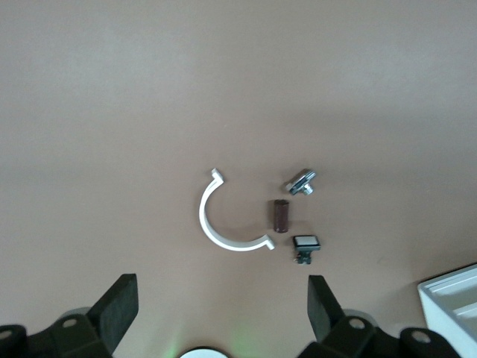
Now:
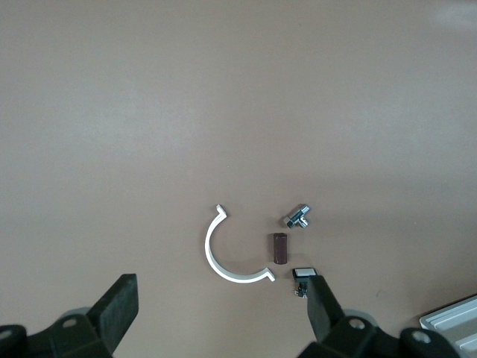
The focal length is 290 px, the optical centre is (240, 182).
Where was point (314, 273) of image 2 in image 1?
[316, 241]
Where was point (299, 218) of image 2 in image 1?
[303, 185]
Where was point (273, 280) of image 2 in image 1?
[272, 248]
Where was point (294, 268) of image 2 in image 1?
[295, 236]
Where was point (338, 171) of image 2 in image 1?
[350, 133]
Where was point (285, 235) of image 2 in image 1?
[287, 202]
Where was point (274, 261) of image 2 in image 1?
[274, 228]
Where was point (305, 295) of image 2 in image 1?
[305, 263]
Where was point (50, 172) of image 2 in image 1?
[18, 130]
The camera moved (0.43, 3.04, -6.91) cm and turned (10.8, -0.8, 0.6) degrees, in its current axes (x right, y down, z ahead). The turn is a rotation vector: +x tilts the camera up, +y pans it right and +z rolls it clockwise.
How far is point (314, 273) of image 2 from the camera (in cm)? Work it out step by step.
Same point in image 1: (316, 241)
Lens distortion: small
With the camera's turn undone = (316, 241) rotated by (-10.8, 0.8, -0.6) degrees = (326, 300)
Shift in y = 300 − 273 = 27 px
Pixels from centre = 300 − 182 = 118 px
Depth = (focal length × move down − pixels from centre × move ahead) / shift = (290 × 3.04 − 118 × (-6.91)) / 27 = (881.6 − (-815.38)) / 27 = 1696.98 / 27 = 62.9 cm
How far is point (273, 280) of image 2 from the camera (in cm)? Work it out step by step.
Same point in image 1: (272, 248)
Lens distortion: small
With the camera's turn undone = (272, 248) rotated by (-10.8, 0.8, -0.6) degrees = (279, 309)
Shift in y = 309 − 280 = 29 px
Pixels from centre = 309 − 182 = 127 px
Depth = (focal length × move down − pixels from centre × move ahead) / shift = (290 × 3.04 − 127 × (-6.91)) / 29 = (881.6 − (-877.57)) / 29 = 1759.17 / 29 = 60.7 cm
